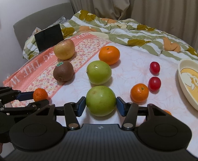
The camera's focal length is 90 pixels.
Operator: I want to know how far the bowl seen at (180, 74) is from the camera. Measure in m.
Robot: Around 0.167 m
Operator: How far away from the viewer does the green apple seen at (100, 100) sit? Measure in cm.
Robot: Around 13.0 cm
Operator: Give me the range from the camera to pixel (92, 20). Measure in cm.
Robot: Around 91.4 cm
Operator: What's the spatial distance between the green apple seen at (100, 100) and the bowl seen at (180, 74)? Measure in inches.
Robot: Around 8.2 in
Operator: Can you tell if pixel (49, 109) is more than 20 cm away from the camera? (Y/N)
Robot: N
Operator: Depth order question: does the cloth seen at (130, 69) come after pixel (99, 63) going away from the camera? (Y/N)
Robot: Y
